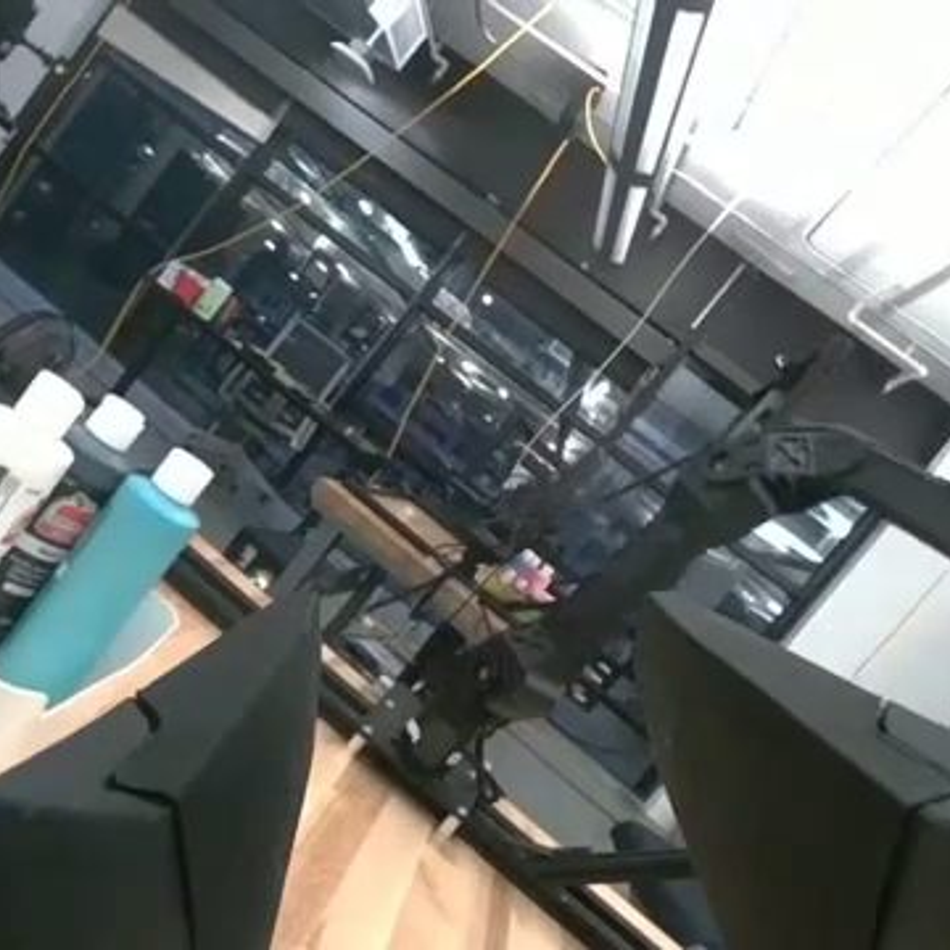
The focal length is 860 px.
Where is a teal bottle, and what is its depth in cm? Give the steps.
Pixel: (46, 661)
Edge pixels: (77, 552), (140, 600)
Size in the image = √((140 - 77)² + (600 - 552)²) = 79 px
Physical size ≈ 4.3 cm
Depth = focal length × physical size / size in the image = 860 × 4.3 / 79 = 46.8 cm
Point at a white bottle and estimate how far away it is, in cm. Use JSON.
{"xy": [9, 460], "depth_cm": 41.0}
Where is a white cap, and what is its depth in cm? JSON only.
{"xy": [180, 476], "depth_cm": 48.2}
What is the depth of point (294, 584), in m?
2.044
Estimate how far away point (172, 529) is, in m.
0.474
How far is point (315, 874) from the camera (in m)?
0.539
